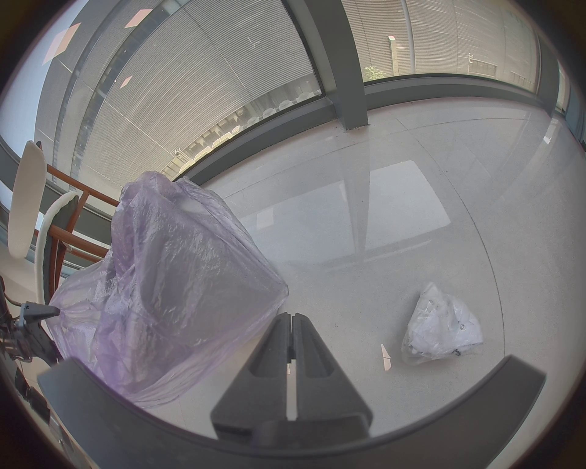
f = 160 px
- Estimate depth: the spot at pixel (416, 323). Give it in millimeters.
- 141 millimeters
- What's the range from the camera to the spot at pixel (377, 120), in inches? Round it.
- 13 inches
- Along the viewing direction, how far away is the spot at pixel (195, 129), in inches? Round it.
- 17 inches
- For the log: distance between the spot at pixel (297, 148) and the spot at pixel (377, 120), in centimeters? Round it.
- 24 centimeters
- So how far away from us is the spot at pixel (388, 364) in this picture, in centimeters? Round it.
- 17 centimeters
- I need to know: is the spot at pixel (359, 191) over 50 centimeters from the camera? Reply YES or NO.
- NO
